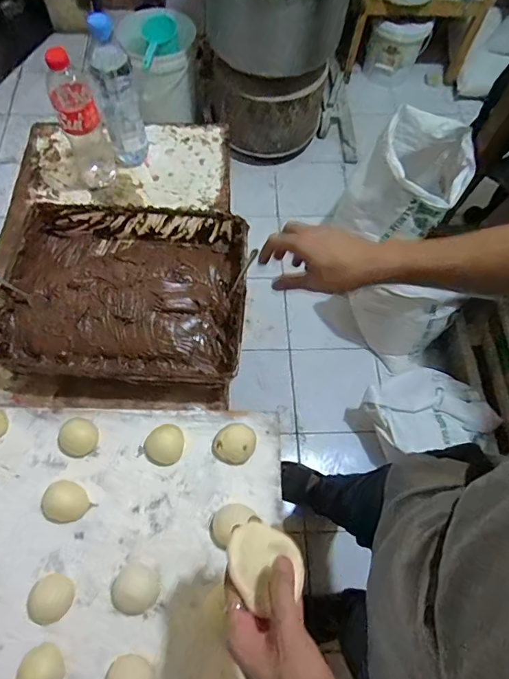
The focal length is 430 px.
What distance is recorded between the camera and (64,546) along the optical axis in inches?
21.07

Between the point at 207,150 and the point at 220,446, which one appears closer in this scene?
the point at 220,446

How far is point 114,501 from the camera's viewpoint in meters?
0.563

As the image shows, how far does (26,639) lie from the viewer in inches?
19.23

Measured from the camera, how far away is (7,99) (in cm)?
208.6

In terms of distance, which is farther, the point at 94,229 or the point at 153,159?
the point at 153,159

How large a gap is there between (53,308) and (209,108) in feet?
5.395

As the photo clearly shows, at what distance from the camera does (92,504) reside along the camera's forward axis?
55.8cm

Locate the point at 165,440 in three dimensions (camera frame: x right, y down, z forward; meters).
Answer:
(-0.127, 0.143, 0.602)

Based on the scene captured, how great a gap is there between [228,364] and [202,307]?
9.6 centimetres

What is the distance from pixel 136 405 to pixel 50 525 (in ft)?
0.622

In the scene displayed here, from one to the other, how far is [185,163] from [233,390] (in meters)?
0.480

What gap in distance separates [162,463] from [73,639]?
22.4cm

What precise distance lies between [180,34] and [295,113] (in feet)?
1.824

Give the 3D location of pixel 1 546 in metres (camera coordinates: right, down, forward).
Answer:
(-0.322, 0.262, 0.529)

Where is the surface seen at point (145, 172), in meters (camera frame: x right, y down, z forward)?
(-0.210, -0.317, 0.828)

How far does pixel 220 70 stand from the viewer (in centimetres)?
190.9

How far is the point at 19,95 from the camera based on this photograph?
2.075 metres

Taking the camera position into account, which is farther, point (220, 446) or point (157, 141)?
point (157, 141)

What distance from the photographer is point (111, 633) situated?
0.498 metres

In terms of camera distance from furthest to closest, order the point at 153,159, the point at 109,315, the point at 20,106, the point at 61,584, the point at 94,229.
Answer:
the point at 20,106
the point at 153,159
the point at 94,229
the point at 109,315
the point at 61,584

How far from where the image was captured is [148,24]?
1.649 meters

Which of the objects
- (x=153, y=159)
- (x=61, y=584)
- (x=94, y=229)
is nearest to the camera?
(x=61, y=584)
